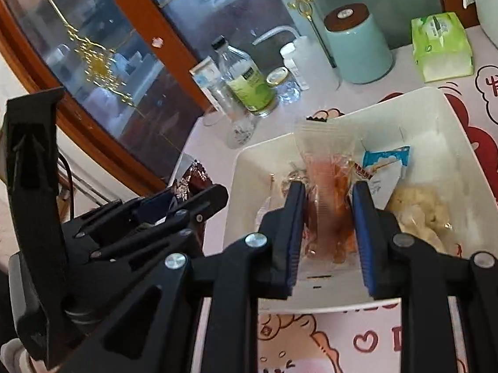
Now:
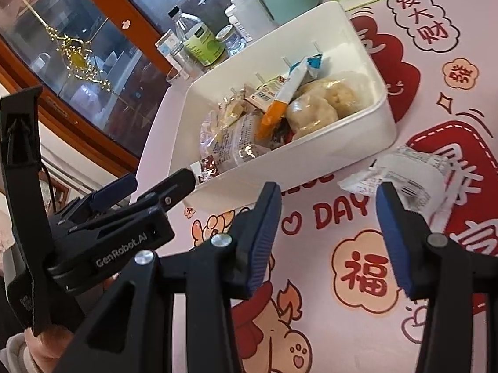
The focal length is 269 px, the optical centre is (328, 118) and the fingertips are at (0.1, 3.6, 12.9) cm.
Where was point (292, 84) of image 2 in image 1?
[384, 192]
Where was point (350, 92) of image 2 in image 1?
[448, 211]
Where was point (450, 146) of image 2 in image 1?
out of view
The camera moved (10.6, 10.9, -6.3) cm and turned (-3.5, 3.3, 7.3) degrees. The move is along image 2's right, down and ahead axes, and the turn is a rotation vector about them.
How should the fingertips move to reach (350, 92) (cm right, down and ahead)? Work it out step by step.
Match in image 1: (448, 211)
Lens distortion: too large to triangulate
Depth by eye ≈ 35.6 cm
Right of the camera = (x - centre x) × depth / focal length = (350 - 328) × 35.6 / 269 = 2.9 cm
Down from the camera = (y - centre y) × depth / focal length = (92 - 118) × 35.6 / 269 = -3.4 cm
Offset = (right, down, depth) - fingertips = (2.9, -3.4, 35.6) - (0.1, 3.6, 12.9) = (2.8, -7.0, 22.7) cm
Is that point where the fingertips would close? no
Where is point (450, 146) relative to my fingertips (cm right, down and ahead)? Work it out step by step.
Match in image 1: out of view, so can't triangulate
Depth by eye ≈ 27.7 cm
Right of the camera ≈ 13.7 cm
Down from the camera ≈ 3.1 cm
Offset = (right, down, depth) - fingertips = (13.7, 3.1, 27.7) - (0.1, 3.6, 12.9) = (13.6, -0.5, 14.8) cm
Is that point where the fingertips would close? no
